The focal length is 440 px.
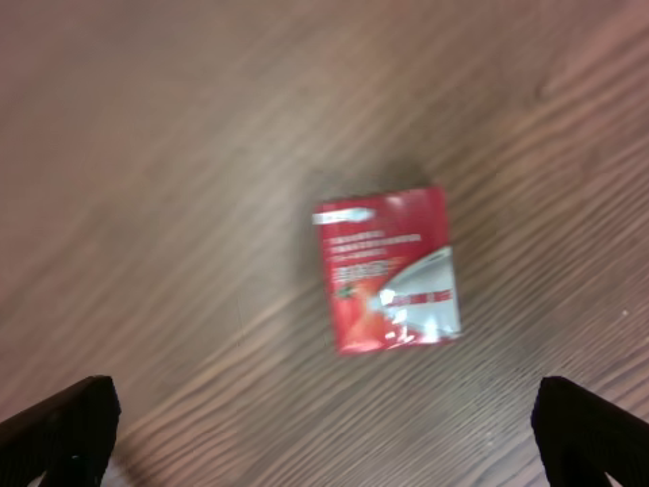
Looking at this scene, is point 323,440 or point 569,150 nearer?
point 569,150

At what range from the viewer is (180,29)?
0.264 metres

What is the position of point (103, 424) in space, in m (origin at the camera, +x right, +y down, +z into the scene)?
(-0.046, 0.038, 0.090)

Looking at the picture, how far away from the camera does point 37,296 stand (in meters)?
0.288

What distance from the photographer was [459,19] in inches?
10.00

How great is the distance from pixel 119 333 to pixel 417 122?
0.233 m

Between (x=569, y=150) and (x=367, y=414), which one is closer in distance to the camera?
(x=569, y=150)

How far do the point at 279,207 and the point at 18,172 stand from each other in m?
0.173

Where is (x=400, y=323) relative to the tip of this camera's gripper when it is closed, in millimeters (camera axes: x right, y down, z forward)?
(44, 11, 152)

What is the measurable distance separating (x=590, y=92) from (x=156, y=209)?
10.64 inches

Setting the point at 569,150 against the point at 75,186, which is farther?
the point at 75,186

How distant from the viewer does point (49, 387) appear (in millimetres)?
294

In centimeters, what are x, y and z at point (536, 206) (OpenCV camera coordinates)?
(12.6, -2.2, 26.3)

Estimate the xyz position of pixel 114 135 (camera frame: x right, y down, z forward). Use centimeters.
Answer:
(-13.3, -6.8, 27.4)

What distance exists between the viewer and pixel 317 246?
27.3 cm

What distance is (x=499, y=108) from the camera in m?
0.258

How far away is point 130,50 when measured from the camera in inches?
10.54

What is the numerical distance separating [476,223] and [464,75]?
0.088 m

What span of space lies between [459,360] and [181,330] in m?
0.178

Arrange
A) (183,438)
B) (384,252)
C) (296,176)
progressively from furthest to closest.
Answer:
(183,438) → (296,176) → (384,252)

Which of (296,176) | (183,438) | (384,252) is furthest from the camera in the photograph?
(183,438)

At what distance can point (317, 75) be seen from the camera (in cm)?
26.2

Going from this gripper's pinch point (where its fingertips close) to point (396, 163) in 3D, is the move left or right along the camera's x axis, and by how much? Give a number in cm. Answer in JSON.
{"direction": "right", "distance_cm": 4.5}

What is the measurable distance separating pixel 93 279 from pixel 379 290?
186mm

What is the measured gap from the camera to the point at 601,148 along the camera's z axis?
25.7cm

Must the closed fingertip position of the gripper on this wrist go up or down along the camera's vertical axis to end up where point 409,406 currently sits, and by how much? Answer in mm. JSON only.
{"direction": "down", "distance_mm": 69}

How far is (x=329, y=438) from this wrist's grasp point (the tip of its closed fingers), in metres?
0.212
